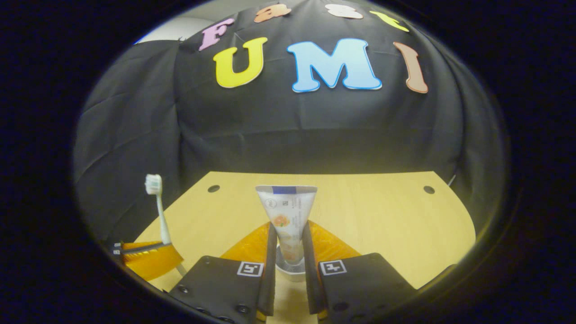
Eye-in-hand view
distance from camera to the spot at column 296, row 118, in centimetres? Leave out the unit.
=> 56.0
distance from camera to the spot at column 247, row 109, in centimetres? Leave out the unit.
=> 59.9
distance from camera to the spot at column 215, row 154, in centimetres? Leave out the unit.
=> 77.1
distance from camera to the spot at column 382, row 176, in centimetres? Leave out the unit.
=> 49.1
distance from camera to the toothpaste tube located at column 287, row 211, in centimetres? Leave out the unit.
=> 11.7
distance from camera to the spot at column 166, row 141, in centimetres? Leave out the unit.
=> 65.0
